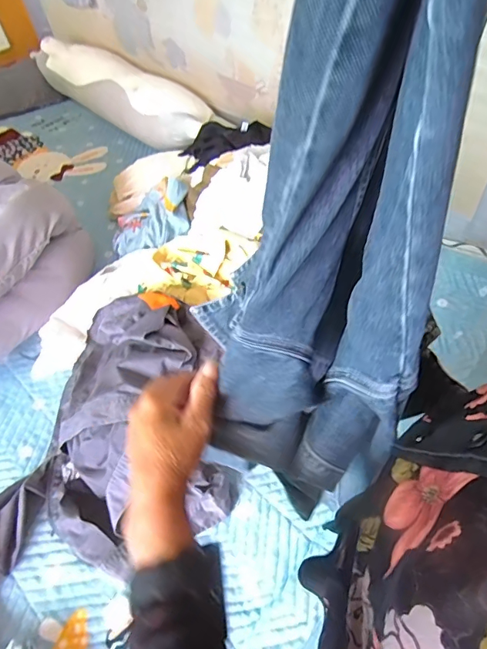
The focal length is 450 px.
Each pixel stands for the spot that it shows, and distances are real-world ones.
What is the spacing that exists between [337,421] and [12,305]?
0.782 m

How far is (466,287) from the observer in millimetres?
1021

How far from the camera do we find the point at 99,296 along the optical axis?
3.330 feet

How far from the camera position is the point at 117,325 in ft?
3.048

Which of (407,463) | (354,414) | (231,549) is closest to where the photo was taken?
(407,463)

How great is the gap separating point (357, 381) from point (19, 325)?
0.802 meters

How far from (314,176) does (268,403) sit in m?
0.205

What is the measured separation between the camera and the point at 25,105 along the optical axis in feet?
5.458

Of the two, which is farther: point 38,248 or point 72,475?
point 38,248

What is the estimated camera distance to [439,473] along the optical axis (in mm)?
268

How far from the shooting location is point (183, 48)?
133.2 centimetres

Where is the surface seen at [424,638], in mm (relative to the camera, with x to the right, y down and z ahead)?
(68, 118, 170)

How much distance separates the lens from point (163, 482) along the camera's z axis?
1.065 feet

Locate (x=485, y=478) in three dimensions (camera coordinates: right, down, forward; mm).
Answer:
(113, 72, 211)

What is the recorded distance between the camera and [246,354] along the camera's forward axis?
0.362 m

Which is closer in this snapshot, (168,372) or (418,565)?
(418,565)

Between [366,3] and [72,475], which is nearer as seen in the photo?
[366,3]

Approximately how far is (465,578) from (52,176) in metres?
1.531

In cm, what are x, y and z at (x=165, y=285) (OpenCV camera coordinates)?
(-17.4, -8.6, 100.1)

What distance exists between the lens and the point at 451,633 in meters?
0.162

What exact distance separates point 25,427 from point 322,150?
87.9cm

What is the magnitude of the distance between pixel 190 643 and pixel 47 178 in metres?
1.440

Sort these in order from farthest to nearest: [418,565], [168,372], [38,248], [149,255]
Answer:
[149,255] → [38,248] → [168,372] → [418,565]
